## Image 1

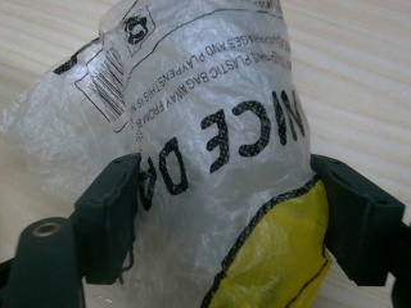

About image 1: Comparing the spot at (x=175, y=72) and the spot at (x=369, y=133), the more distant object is the spot at (x=369, y=133).
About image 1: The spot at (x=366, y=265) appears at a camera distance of 2.7 inches.
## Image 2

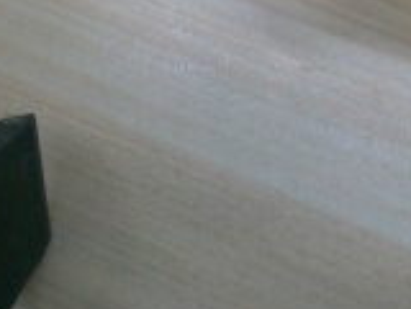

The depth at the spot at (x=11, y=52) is 4.7 inches.
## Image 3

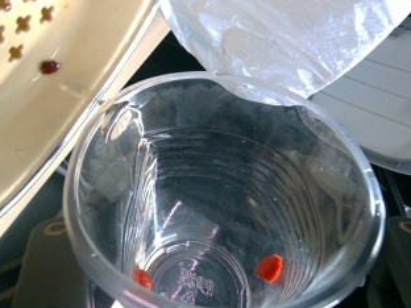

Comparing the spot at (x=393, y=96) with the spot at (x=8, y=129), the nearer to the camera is the spot at (x=8, y=129).
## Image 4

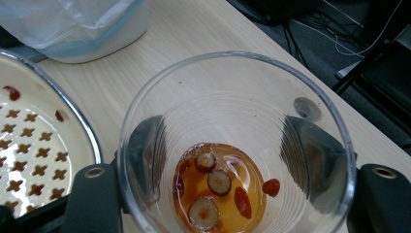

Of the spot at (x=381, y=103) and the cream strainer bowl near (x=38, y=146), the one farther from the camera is the spot at (x=381, y=103).
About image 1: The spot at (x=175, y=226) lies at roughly 3.0 inches from the camera.
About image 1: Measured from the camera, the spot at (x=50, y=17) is 5.9 inches away.
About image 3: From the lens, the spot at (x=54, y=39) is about 4.4 inches away.
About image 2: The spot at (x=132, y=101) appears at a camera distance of 4.4 inches.
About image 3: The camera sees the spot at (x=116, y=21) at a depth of 4.6 inches.
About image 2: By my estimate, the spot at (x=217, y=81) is 4.4 inches from the camera.
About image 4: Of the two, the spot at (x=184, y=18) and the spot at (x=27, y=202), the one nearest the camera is the spot at (x=27, y=202).
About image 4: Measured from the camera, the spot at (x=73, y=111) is 4.7 inches away.
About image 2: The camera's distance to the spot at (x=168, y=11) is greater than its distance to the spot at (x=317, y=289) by 0.9 inches.
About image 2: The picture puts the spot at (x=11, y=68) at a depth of 4.6 inches.
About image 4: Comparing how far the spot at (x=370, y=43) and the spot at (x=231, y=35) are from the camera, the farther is the spot at (x=370, y=43).
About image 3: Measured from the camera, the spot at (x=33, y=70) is 4.4 inches away.
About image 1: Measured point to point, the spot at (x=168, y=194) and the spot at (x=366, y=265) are 2.1 inches apart.
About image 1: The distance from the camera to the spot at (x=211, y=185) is 2.8 inches.
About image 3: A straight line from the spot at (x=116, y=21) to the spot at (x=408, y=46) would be 16.5 inches long.
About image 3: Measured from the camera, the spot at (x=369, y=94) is 15.5 inches away.
